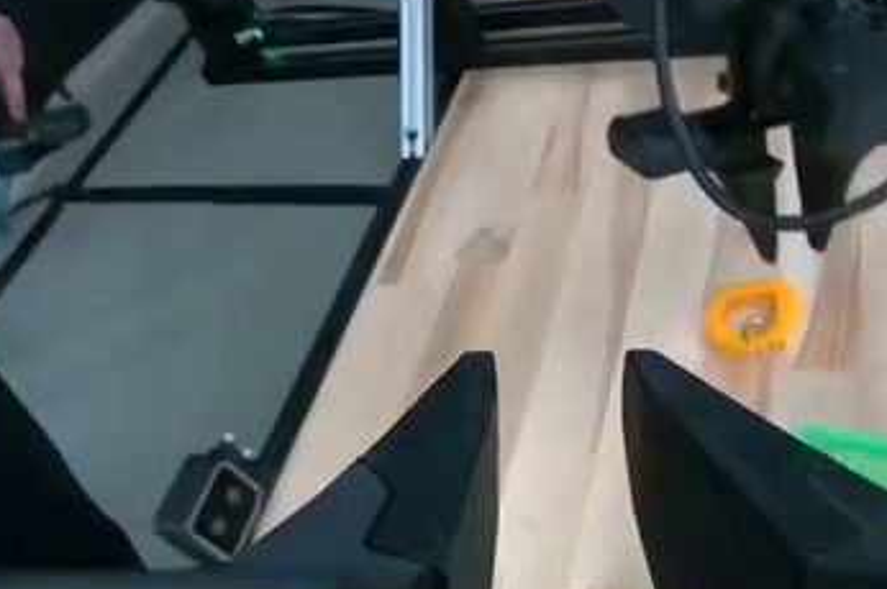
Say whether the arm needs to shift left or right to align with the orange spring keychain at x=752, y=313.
Right
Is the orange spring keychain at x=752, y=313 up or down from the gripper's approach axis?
Down
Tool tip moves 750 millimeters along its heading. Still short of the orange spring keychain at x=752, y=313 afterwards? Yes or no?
No
